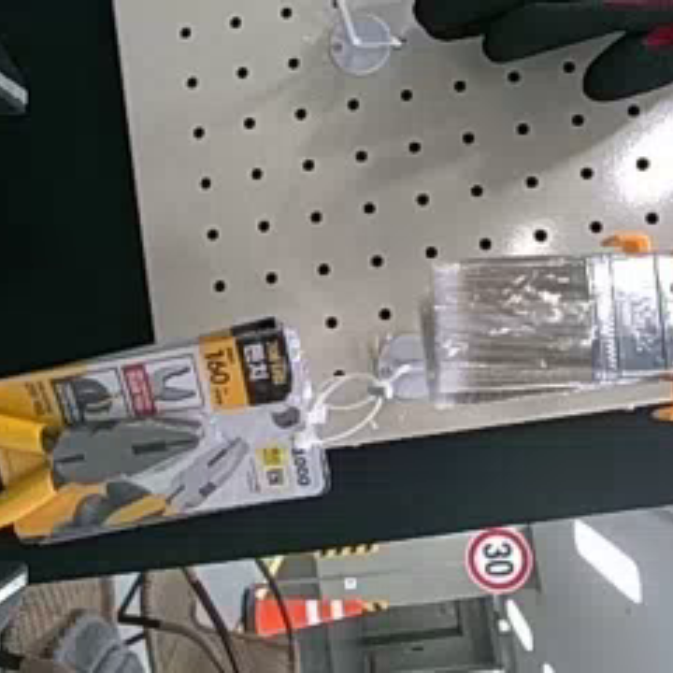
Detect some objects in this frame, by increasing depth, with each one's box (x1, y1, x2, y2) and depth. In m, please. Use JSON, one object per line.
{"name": "clear plastic hook", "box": [328, 0, 404, 76], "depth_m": 0.326}
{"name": "round speed limit sign", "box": [465, 527, 533, 594], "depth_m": 3.964}

